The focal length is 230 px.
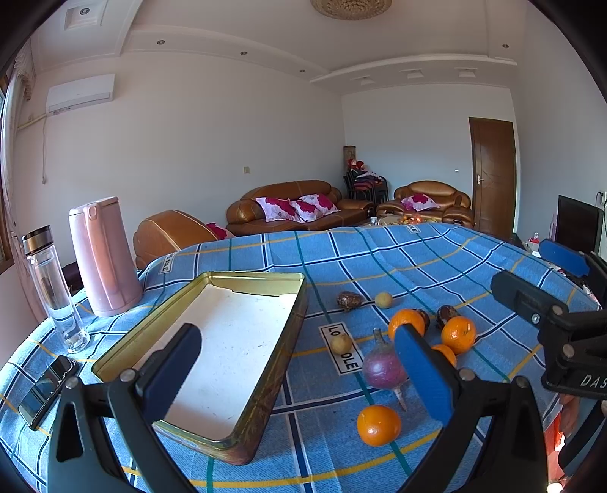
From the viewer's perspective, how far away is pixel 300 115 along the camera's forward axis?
334.3cm

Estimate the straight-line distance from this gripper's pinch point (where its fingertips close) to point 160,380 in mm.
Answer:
82

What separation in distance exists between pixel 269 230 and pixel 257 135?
5.081ft

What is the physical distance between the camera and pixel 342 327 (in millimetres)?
306

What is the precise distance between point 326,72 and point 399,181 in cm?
240.9

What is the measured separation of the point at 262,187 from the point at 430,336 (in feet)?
9.624

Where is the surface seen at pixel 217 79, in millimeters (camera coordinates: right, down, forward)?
(-1016, -2317, 2191)

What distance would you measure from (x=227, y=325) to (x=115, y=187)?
2.370m

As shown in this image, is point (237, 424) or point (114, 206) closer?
point (237, 424)

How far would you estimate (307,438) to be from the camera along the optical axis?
0.157 metres

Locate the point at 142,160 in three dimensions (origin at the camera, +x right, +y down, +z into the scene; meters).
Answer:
(-1.615, -1.029, 1.872)

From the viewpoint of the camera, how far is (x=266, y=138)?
297.6 centimetres

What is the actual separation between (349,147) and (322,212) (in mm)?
2277

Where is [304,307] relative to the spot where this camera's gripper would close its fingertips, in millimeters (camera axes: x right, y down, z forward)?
(12, 38, 215)

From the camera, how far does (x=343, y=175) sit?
4.385 meters

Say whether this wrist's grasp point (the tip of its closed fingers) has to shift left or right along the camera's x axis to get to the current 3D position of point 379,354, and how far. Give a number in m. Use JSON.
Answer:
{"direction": "right", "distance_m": 0.078}

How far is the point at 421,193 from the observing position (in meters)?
3.296

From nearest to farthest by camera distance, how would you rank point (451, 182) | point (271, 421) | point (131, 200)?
point (271, 421) → point (131, 200) → point (451, 182)

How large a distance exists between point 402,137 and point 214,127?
10.644 ft

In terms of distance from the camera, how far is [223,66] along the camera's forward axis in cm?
216.6

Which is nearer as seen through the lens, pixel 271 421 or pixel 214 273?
pixel 271 421

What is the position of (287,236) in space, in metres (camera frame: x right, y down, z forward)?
(-0.022, -0.054, 0.536)

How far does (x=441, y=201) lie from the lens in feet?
9.878

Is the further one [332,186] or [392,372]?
[332,186]

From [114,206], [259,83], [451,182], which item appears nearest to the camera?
[114,206]

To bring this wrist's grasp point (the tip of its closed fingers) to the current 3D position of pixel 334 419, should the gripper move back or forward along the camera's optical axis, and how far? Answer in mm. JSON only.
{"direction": "forward", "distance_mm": 43}

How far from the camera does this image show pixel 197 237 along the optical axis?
1.263 metres
